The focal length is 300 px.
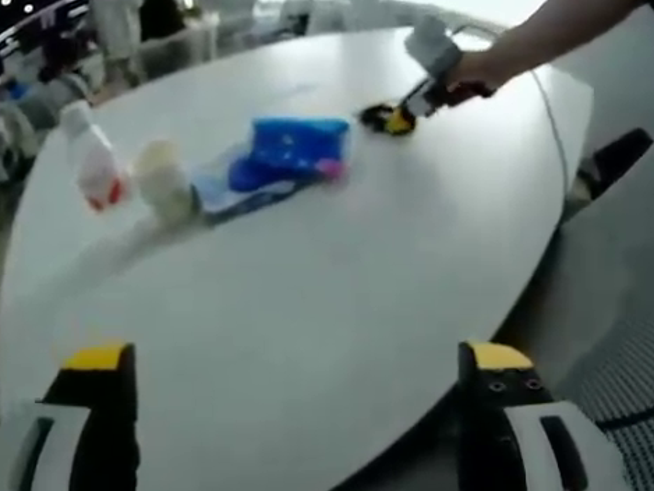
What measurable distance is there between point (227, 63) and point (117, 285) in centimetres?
90.5

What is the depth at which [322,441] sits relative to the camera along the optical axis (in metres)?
0.173

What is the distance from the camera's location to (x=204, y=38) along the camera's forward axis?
1110 mm

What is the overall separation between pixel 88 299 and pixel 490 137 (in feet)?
2.083

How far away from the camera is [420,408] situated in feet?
0.610

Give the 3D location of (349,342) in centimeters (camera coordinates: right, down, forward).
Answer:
(1.9, 7.6, 22.5)

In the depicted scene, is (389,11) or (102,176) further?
(389,11)

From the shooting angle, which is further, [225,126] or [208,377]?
[225,126]

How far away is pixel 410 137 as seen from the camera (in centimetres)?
43.5

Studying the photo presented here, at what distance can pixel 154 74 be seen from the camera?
1.057 m

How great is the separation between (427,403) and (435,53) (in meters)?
0.383

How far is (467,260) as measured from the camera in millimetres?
274

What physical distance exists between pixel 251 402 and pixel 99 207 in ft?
0.790

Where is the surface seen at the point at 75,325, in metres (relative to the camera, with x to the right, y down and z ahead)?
(-0.254, 0.091, 0.217)

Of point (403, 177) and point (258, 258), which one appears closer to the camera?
point (258, 258)

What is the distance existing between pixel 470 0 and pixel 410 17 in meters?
0.641

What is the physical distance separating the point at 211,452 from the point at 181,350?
0.090 meters

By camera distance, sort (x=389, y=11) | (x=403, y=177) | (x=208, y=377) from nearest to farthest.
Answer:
(x=208, y=377) < (x=403, y=177) < (x=389, y=11)

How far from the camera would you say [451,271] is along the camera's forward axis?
266 mm

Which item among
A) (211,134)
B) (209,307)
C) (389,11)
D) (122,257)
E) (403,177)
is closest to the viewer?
(209,307)

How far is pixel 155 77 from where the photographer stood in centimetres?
107.3

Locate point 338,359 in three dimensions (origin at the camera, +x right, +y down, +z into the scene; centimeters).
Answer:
(1.0, 8.7, 21.5)

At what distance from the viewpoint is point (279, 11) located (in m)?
2.437
